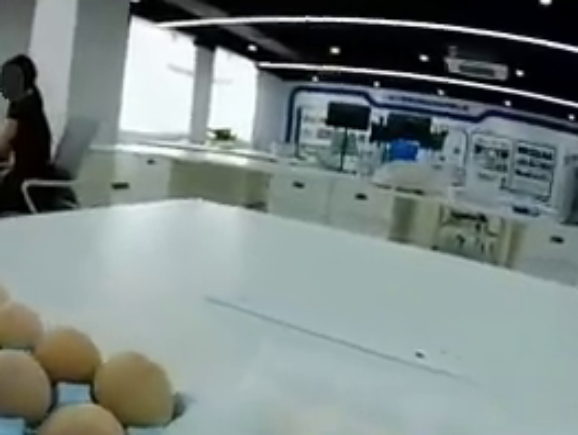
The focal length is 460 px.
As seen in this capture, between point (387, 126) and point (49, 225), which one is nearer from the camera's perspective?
point (49, 225)

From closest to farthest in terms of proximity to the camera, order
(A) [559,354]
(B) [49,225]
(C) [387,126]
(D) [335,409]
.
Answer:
(D) [335,409] → (A) [559,354] → (B) [49,225] → (C) [387,126]

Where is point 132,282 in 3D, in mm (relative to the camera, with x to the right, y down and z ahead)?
(-178, 75, 507)

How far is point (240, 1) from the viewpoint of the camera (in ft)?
18.078

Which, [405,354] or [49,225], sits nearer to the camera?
[405,354]

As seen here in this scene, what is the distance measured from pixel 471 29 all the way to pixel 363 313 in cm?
537.4

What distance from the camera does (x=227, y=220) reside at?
982 millimetres

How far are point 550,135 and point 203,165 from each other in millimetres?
5130

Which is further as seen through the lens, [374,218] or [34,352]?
[374,218]

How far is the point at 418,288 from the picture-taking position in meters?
0.668

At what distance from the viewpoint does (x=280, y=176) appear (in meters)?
3.021

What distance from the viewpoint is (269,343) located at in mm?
407

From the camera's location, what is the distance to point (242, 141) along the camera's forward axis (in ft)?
20.467

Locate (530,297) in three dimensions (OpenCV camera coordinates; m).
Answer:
(0.428, 0.128, 0.720)

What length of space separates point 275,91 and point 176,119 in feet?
4.595

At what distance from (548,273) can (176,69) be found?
16.926 ft

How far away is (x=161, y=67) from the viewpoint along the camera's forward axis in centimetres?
572.3

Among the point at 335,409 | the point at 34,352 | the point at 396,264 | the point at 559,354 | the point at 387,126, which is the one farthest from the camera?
the point at 387,126

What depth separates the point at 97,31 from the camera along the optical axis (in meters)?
4.190

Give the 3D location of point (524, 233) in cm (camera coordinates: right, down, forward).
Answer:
(137.8, 7.6, 244.0)

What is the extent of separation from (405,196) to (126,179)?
2188 millimetres

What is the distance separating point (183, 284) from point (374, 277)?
30.3cm

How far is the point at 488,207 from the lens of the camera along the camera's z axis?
276.5 cm
